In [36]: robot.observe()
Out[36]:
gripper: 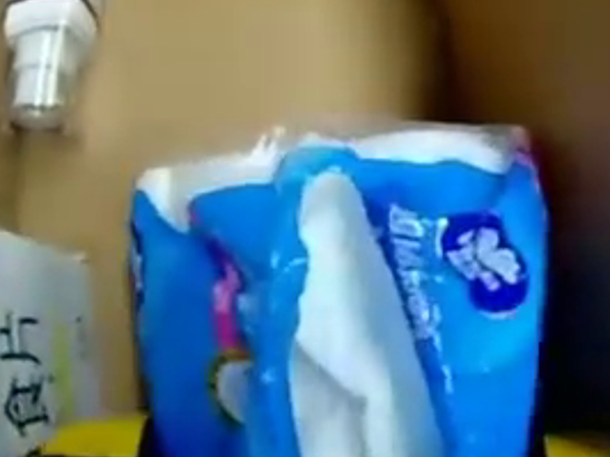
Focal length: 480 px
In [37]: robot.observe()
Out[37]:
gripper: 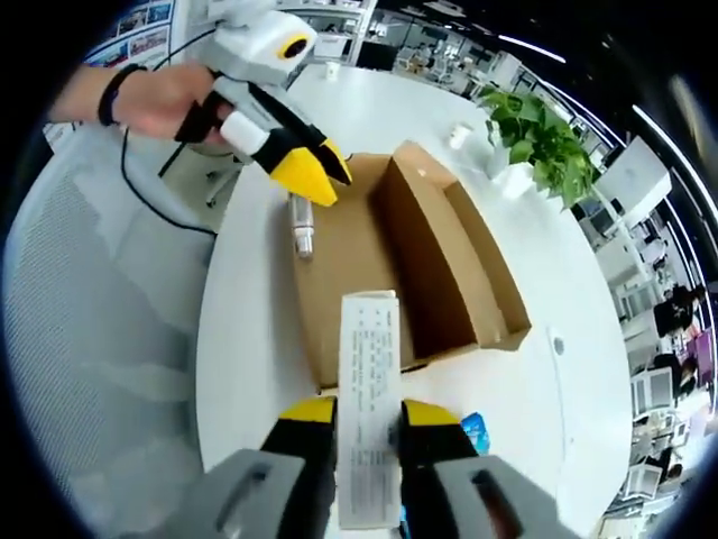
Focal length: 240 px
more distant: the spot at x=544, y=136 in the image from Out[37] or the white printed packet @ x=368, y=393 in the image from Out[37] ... the spot at x=544, y=136 in the image from Out[37]
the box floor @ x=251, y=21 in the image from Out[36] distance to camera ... 148 mm
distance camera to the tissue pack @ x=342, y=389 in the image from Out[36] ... 71 mm
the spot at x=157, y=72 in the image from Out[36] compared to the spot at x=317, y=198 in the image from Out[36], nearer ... the spot at x=317, y=198 in the image from Out[36]
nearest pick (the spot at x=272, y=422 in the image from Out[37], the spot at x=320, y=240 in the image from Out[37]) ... the spot at x=272, y=422 in the image from Out[37]
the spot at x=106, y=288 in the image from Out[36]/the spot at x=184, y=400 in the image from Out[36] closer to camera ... the spot at x=184, y=400 in the image from Out[36]
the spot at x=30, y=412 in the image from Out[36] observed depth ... 86 mm
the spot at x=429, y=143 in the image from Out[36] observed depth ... 92 mm
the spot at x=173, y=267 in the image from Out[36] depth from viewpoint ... 95 mm
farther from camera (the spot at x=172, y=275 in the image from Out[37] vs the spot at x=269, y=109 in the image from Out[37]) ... the spot at x=172, y=275 in the image from Out[37]
